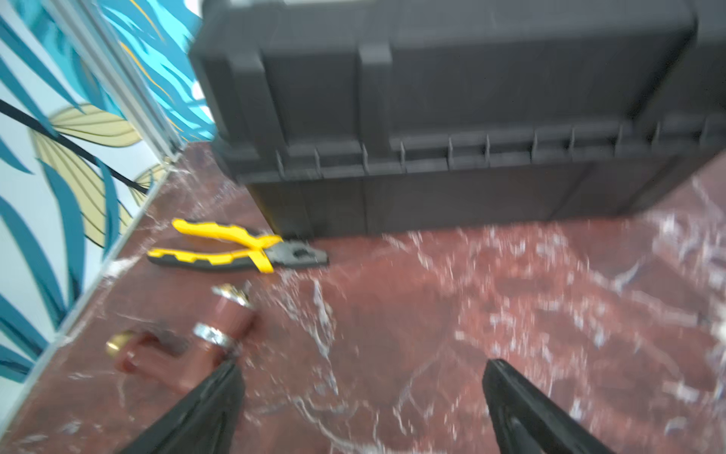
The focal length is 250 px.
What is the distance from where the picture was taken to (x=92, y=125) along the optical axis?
0.324 m

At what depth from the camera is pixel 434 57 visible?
141 mm

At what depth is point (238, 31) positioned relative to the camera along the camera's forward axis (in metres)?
0.141

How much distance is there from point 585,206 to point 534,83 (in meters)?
0.154

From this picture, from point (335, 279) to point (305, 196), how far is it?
0.261 ft

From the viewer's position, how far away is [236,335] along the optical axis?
7.65 inches

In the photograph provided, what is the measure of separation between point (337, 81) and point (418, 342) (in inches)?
7.23

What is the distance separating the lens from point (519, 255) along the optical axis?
0.808 ft

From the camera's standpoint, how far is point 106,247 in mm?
323

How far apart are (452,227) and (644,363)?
0.167 meters

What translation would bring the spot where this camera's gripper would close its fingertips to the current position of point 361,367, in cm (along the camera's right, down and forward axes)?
(-0.1, 5.1, 9.8)

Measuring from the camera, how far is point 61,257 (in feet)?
0.902

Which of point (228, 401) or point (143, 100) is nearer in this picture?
point (228, 401)

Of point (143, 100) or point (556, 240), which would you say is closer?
point (556, 240)

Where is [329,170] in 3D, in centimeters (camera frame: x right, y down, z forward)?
(-2.2, -3.6, 17.4)

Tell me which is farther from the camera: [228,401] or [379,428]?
[379,428]

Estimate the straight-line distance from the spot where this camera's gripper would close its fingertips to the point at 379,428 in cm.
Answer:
10.8

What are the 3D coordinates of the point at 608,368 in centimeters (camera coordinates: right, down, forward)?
(18.2, 9.8, 18.7)

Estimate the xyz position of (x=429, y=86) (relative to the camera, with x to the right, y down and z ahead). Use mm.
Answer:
(40, -78, 151)

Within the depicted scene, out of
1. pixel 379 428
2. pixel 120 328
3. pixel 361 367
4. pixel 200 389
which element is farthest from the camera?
pixel 120 328

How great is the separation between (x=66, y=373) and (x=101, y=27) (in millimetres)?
363

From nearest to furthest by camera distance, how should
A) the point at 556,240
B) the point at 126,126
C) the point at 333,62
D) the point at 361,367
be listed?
the point at 333,62 → the point at 361,367 → the point at 556,240 → the point at 126,126

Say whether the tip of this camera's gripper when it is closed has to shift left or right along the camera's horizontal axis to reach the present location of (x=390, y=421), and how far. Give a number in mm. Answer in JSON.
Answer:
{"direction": "right", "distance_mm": 19}

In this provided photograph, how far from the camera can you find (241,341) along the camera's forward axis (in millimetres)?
207

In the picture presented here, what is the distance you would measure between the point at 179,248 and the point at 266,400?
0.573ft

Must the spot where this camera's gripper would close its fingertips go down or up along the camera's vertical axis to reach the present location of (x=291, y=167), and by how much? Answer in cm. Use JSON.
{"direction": "up", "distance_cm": 8.8}

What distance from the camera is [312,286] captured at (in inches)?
9.25
